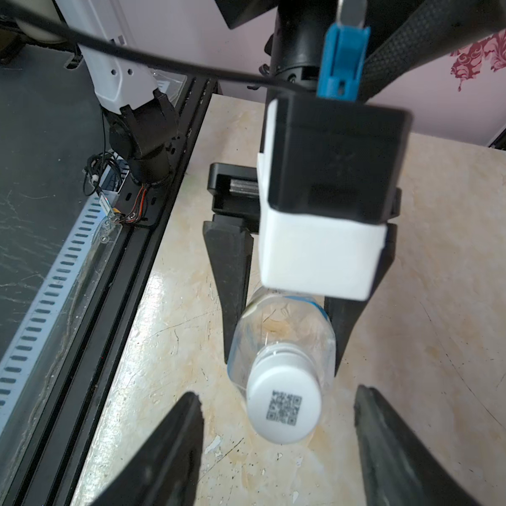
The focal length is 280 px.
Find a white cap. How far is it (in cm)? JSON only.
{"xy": [284, 396], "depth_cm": 10.8}
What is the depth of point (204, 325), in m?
0.391
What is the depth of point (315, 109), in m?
0.061
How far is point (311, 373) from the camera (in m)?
0.110
